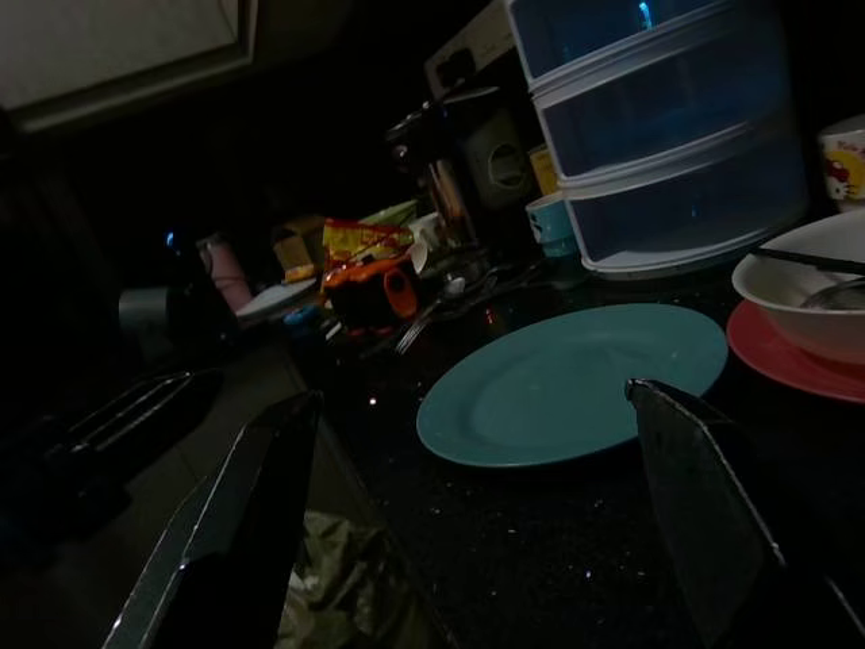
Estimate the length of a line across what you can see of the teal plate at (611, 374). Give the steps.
Actual size ≈ 20.7 cm
Edge pixels: (417, 430), (725, 342)
Size in pixels = √((725 − 417)² + (430 − 342)²) = 320 px
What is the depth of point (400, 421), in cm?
45.4
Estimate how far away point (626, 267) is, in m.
0.570
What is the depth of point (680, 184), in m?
0.535
